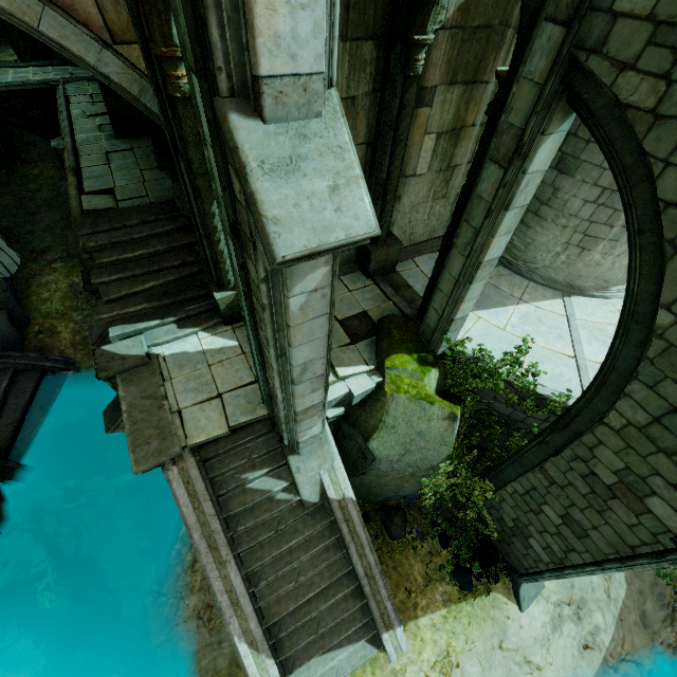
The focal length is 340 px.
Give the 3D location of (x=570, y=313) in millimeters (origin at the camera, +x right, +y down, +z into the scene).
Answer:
(6377, -683, 9297)

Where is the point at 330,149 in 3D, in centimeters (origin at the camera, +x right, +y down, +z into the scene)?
(-6, -142, 254)

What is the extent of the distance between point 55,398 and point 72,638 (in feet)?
24.1

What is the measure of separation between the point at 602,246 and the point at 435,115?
5602mm

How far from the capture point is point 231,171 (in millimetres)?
2873

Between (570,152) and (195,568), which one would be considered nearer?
(570,152)

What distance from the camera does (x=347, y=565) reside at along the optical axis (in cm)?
731

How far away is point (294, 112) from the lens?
2398 mm

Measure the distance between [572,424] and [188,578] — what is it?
10.00m

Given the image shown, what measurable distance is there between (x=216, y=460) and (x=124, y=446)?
722 cm

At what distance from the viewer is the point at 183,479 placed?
6.27 m

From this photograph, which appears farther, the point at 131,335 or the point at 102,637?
the point at 102,637

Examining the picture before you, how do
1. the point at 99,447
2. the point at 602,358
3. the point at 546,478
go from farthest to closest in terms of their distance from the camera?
the point at 99,447 > the point at 602,358 > the point at 546,478

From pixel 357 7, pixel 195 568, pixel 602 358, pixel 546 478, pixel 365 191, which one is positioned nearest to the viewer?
pixel 365 191

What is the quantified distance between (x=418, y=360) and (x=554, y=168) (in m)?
5.99

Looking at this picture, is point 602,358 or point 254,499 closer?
point 254,499

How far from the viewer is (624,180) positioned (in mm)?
3762

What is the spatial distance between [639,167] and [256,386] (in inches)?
267

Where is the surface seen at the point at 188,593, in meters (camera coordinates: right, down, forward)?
(-3.94, 6.73, 8.91)

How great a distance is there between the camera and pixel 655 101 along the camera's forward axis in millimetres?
3303

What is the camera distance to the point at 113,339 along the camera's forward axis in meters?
7.50

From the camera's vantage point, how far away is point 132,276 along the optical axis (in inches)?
319

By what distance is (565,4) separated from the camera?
142 inches
